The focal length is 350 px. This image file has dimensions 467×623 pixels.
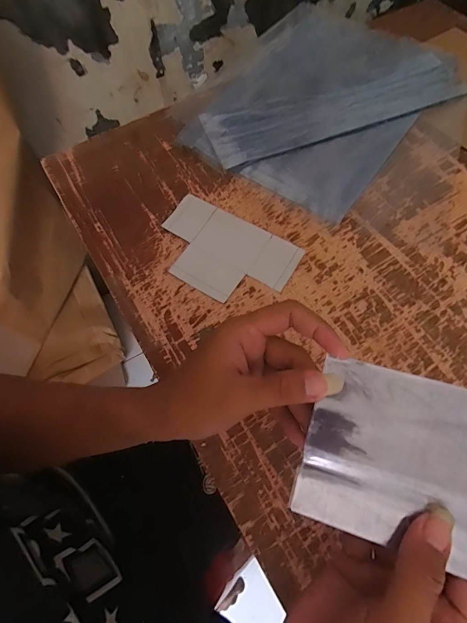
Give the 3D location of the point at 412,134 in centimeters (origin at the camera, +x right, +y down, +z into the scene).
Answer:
(25.7, -25.3, 49.1)

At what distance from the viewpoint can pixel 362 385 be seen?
0.791 feet

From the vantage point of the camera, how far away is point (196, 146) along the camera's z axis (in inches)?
19.26

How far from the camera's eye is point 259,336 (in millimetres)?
257

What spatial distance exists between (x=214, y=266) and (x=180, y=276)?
0.135ft

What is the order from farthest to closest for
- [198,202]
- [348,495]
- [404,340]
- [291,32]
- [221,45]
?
1. [221,45]
2. [291,32]
3. [198,202]
4. [404,340]
5. [348,495]

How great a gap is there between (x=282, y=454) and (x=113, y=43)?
893mm

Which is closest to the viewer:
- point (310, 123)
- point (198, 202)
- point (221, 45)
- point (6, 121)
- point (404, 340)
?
point (404, 340)

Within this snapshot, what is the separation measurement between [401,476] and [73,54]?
3.033 feet

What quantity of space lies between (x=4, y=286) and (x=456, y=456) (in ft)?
3.217

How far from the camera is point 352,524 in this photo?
0.226 metres

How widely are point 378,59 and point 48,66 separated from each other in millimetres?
674

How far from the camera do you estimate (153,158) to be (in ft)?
1.635

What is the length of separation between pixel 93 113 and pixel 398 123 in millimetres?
730

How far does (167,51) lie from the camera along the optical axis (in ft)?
2.705

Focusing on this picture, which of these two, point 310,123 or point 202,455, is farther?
point 310,123

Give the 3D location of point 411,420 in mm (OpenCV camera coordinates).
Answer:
(116, 70, 229)

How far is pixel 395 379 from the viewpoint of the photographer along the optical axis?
0.236 meters

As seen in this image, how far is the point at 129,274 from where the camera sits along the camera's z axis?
0.418 metres

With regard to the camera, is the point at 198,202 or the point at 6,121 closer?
the point at 198,202

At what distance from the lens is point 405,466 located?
0.738ft

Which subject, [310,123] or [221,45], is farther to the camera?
[221,45]

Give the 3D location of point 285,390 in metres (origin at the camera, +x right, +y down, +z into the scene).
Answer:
(0.035, 0.053, 0.240)
